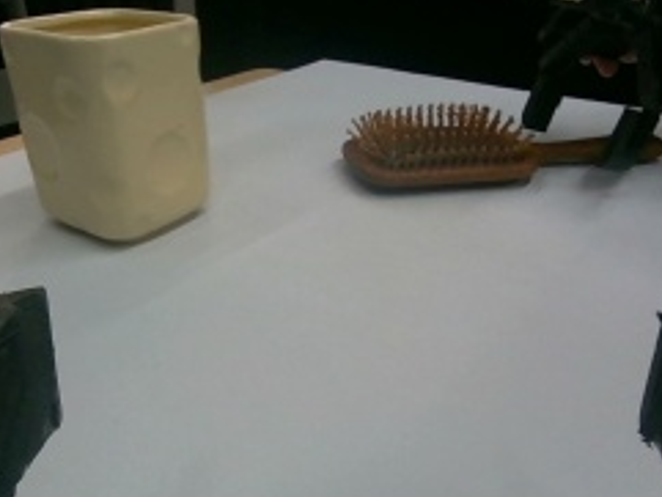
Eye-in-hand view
Relative to the cup seen at (103, 64), does the wooden hairbrush seen at (432, 146) belong to the foreground or the background of the shot?
[1] the background [2] the foreground
1
To avoid crossing, the arm entering from the image's left edge should take which object, the wooden hairbrush seen at (432, 146) or the cup seen at (103, 64)?
[1] the wooden hairbrush [2] the cup
2
Is this statement true or false: the cup seen at (103, 64) is not to the right of the wooden hairbrush seen at (432, 146)?
[1] false [2] true
2
Stretching a string straight from the camera to each, which of the wooden hairbrush seen at (432, 146) or the cup seen at (103, 64) needs less string?
[1] the cup [2] the wooden hairbrush
1
